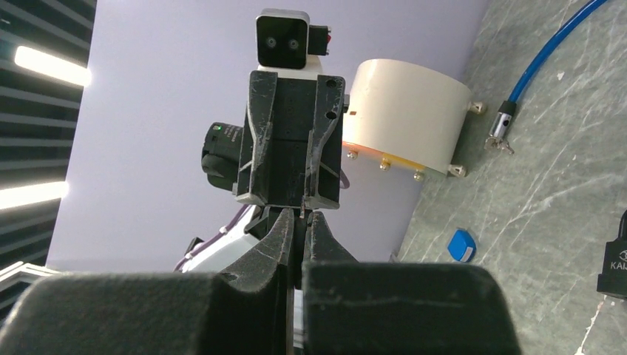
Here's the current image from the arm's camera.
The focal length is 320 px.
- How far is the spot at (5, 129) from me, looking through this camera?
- I'd estimate 202.3 cm.
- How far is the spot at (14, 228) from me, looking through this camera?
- I'd estimate 227.3 cm.
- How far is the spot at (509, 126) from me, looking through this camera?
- I'd estimate 52.2 cm.
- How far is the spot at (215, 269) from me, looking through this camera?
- I'd estimate 44.2 cm.
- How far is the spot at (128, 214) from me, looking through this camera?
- I'd estimate 81.6 cm.
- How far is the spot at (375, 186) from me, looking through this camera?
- I'd estimate 81.8 cm.
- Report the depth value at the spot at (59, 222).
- The spot at (59, 222) sits about 81.3 cm away.
